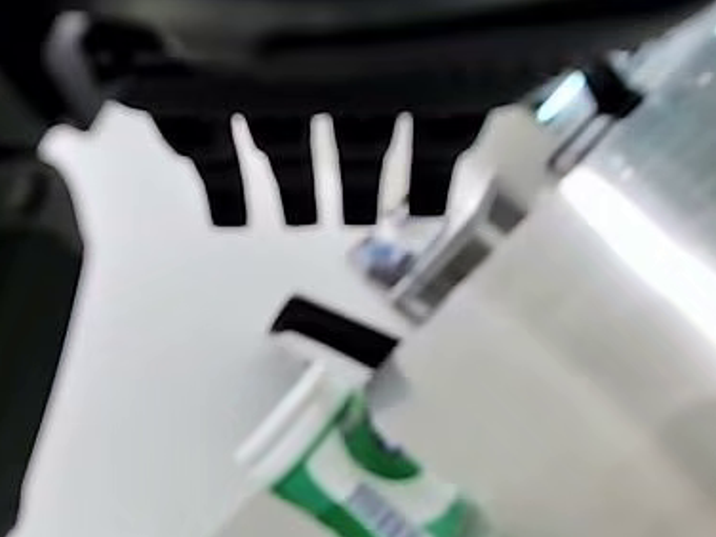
For this photo, is pixel (67, 82) or pixel (699, 364) closer to the camera? Pixel (67, 82)
What depth would a depth sensor at the camera report for pixel (23, 109)? 6.5 cm
Pixel (67, 82) to pixel (646, 254), how far? 27.3 cm
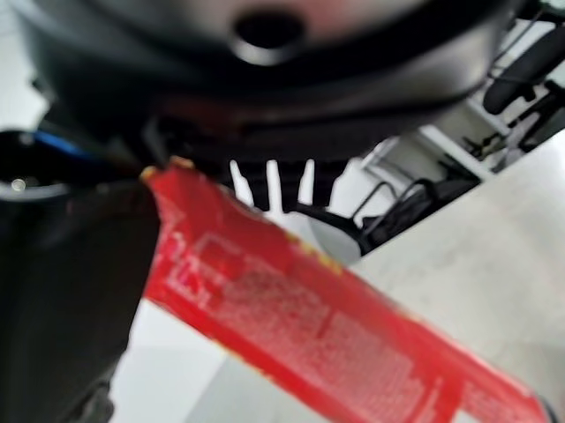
For this photo, is pixel (205, 327) or pixel (116, 213) closer to the camera? Pixel (116, 213)
What depth would a depth sensor at the camera report for pixel (234, 307)? 9.5 cm
Pixel (135, 26) to pixel (234, 307), how far? 8.1 cm
